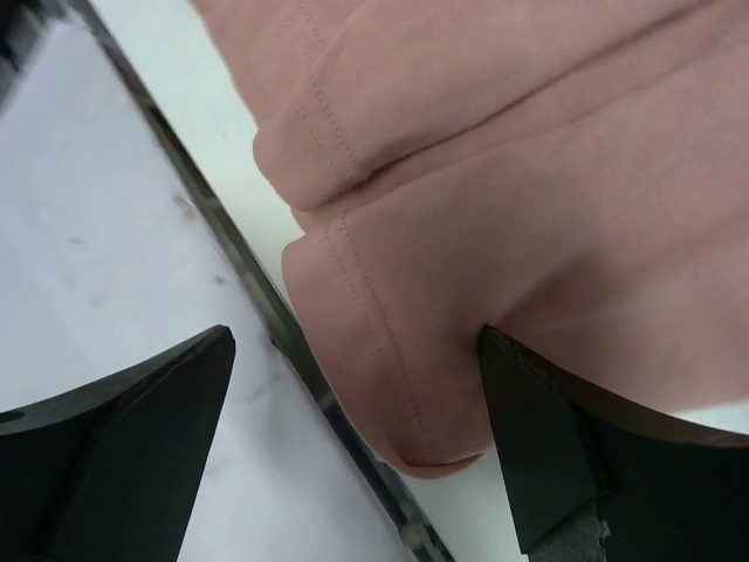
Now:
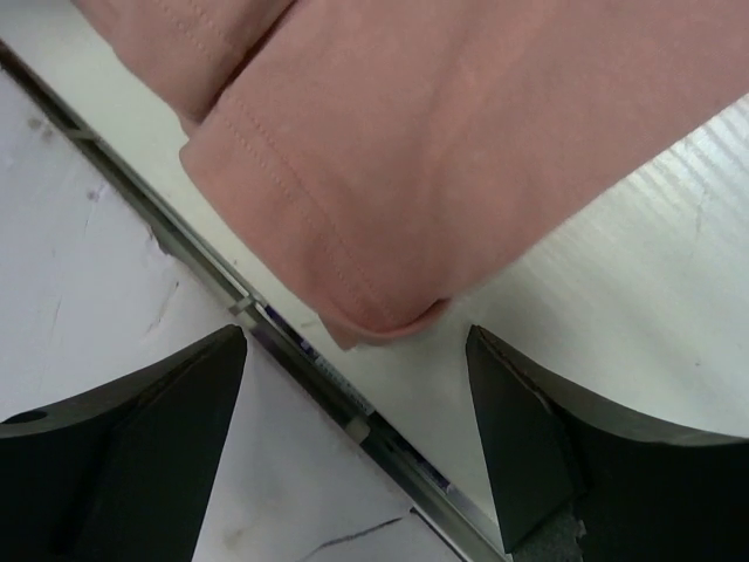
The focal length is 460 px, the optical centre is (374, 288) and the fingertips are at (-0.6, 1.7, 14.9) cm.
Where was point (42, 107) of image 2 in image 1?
[186, 182]
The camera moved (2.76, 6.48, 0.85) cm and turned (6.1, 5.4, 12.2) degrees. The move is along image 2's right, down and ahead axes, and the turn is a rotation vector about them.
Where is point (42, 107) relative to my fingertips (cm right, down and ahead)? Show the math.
Match in image 1: (186, 182)
Lens distortion: small
Corrected for the turn = (186, 182) rotated by (-6.1, -5.4, -12.2) degrees = (123, 276)
Disparity in y = 276 − 107 = 169 px
Pixels from centre = 276 − 288 = -12 px
Depth = (focal length × move down − pixels from centre × move ahead) / disparity = (460 × 6.48 − (-12) × 0.85) / 169 = (2980.8 − (-10.2)) / 169 = 2991 / 169 = 17.7 cm
Right of the camera ≈ -13.0 cm
Down from the camera ≈ -7.1 cm
Offset = (right, down, depth) − fingertips = (-13.0, -7.1, 17.7) − (-0.6, 1.7, 14.9) = (-12.4, -8.8, 2.8) cm
Between the fingers? no
